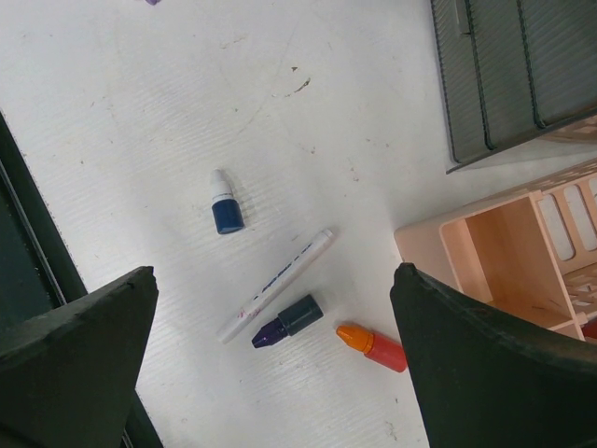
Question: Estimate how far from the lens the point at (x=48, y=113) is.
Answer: 12.5 inches

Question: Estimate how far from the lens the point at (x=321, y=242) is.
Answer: 12.7 inches

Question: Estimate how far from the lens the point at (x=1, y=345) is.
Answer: 2.9 inches

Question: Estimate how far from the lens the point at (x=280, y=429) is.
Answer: 12.5 inches

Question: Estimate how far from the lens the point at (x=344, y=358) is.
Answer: 12.9 inches

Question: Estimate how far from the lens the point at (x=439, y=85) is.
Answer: 13.8 inches

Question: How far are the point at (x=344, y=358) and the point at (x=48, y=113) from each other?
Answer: 12.3 inches

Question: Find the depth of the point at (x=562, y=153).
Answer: 14.0 inches

